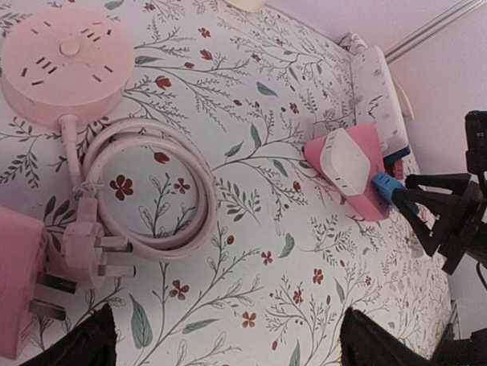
If the gripper always grabs whichever remaining object is closest to the camera, would it grab the white charger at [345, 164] later than the white plug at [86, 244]?
(a) yes (b) no
-> a
Would shifting the gripper to the left, as the camera sees it, shrink its sideways misalignment with the white plug?
(a) yes (b) no
-> a
Sliding the white plug away from the white charger? Push it right or left, as the camera sees it?
(a) right (b) left
-> b
If the robot turned its wrist camera as little as possible so that the white charger just slipped out of view, would it turn right or left?
(a) left (b) right
-> a
